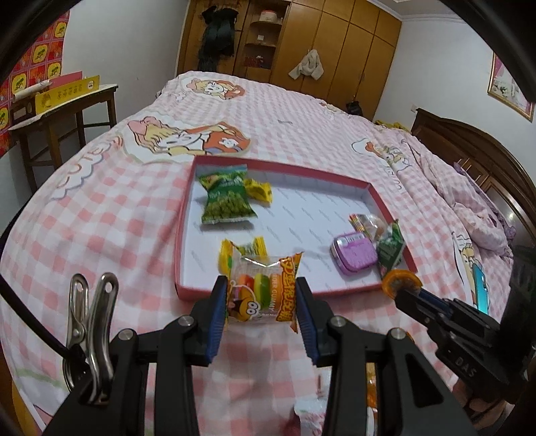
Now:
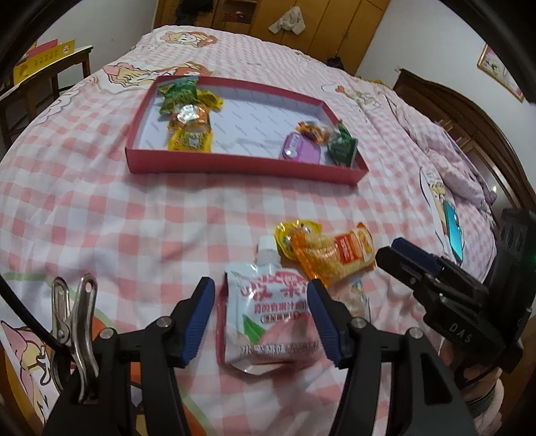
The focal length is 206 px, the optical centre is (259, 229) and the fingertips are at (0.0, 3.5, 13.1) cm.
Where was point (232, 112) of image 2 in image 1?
[282, 208]
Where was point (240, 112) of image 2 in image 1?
[290, 206]
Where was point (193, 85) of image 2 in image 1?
[241, 184]
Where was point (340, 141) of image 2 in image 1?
[388, 242]
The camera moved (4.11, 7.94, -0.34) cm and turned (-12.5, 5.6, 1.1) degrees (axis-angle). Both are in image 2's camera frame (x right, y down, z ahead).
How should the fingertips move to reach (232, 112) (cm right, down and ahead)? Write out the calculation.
In image 1: (282, 208)
Lens distortion: too large to triangulate
Depth ≈ 24.8 cm
Right of the camera ≈ -3.7 cm
Down from the camera ≈ -16.0 cm
Offset = (right, down, depth) - fingertips = (-3.7, -16.0, 24.8) - (0.0, 3.5, 13.1) = (-3.7, -19.5, 11.7) cm
If I closed now, would that point be between the fingertips? no
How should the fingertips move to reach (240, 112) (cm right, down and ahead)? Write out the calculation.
In image 1: (290, 206)
Lens distortion: too large to triangulate
Depth ≈ 25.4 cm
Right of the camera ≈ -2.7 cm
Down from the camera ≈ -16.3 cm
Offset = (right, down, depth) - fingertips = (-2.7, -16.3, 25.4) - (0.0, 3.5, 13.1) = (-2.7, -19.8, 12.3) cm
If I closed now, would that point be between the fingertips? no
